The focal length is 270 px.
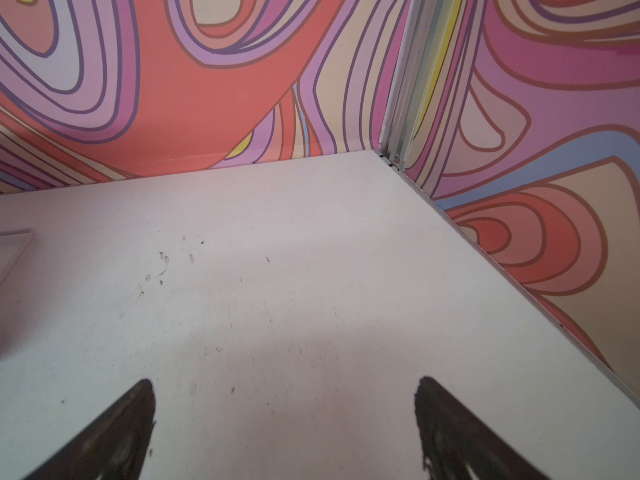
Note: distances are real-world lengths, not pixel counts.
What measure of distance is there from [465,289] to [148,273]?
0.293 m

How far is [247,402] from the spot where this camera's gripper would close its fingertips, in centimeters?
9.7

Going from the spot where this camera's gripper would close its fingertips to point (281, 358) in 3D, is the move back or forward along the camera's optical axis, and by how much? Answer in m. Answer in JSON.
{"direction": "forward", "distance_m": 0.099}

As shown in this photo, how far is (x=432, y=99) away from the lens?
40.0 cm

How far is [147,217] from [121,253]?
57mm

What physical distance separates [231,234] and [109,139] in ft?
0.793

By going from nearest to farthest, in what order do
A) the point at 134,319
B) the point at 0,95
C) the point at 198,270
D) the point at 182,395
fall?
the point at 182,395 < the point at 134,319 < the point at 198,270 < the point at 0,95

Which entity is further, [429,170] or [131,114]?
[429,170]

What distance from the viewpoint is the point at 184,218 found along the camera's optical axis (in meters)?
0.294

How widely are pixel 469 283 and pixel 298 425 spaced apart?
195 millimetres

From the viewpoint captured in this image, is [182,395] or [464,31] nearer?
[182,395]

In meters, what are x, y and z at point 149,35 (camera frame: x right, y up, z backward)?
(-0.205, 0.229, -0.301)

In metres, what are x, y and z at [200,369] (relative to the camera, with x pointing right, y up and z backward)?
(-0.085, -0.085, -0.180)

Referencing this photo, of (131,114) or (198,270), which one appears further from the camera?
(131,114)

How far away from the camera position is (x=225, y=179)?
14.19 inches

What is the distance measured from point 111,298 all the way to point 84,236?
9.9cm

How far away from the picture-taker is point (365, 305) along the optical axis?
236mm

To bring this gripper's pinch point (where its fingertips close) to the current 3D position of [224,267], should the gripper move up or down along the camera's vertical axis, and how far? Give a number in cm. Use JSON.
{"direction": "up", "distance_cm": 2.6}

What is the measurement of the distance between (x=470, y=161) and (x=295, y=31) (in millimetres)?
275

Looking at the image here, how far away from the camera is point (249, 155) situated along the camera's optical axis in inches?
16.53

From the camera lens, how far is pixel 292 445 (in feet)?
0.517

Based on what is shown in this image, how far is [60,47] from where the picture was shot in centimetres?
27.7

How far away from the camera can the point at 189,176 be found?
0.358 metres

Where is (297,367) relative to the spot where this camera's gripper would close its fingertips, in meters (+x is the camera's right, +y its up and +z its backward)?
(-0.007, -0.034, -0.096)

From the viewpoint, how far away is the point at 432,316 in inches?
9.28

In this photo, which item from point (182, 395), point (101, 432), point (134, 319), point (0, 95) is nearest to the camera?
point (101, 432)

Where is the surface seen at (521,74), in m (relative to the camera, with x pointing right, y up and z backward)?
(0.198, 0.154, -0.292)
